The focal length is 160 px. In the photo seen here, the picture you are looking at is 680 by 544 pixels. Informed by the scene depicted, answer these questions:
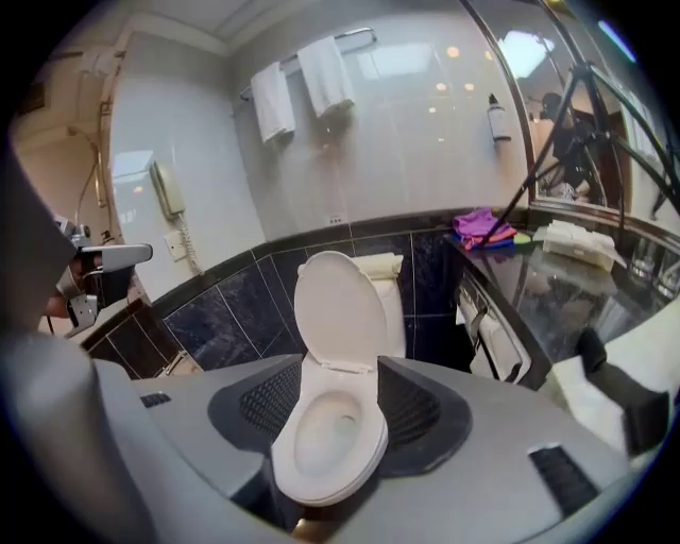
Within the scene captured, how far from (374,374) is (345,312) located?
254 millimetres

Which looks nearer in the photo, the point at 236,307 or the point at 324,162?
the point at 324,162

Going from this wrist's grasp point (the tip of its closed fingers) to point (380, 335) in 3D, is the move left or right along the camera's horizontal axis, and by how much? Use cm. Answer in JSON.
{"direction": "right", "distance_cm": 13.8}

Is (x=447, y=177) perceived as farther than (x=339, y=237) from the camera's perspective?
No

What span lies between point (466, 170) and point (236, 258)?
37.13 inches

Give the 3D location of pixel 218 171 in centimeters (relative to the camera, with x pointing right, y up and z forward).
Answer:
(-52.4, 45.4, 51.1)

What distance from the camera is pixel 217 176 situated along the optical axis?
51.0 centimetres

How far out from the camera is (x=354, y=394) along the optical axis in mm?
487

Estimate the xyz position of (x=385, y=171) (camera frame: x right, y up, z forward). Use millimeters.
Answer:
(152, 367, 483)

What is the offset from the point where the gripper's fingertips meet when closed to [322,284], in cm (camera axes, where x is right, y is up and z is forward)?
(-5.6, 3.1, 43.3)

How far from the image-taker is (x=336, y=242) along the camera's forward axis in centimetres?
66.8

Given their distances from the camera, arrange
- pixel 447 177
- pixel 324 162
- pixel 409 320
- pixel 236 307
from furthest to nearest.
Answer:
pixel 409 320 → pixel 236 307 → pixel 324 162 → pixel 447 177

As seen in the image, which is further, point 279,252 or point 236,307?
point 279,252

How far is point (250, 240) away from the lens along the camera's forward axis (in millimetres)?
694

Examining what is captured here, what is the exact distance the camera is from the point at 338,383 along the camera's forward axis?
0.532m

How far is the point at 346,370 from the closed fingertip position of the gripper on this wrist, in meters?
0.538

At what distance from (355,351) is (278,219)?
0.662 m

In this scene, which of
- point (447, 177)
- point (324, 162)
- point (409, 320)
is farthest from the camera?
point (409, 320)

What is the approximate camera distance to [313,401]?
0.531m

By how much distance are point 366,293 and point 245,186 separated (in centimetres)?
75.3

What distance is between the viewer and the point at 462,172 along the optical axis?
39.8 centimetres

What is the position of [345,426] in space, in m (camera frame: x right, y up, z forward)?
(0.021, -0.638, 0.539)

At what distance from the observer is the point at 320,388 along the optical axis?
541mm

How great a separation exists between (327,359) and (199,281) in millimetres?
578

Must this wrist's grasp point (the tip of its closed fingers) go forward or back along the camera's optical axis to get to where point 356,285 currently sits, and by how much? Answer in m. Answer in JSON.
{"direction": "forward", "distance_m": 0.387}

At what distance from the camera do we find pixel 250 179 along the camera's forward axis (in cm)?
64.7

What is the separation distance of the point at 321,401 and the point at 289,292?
587 millimetres
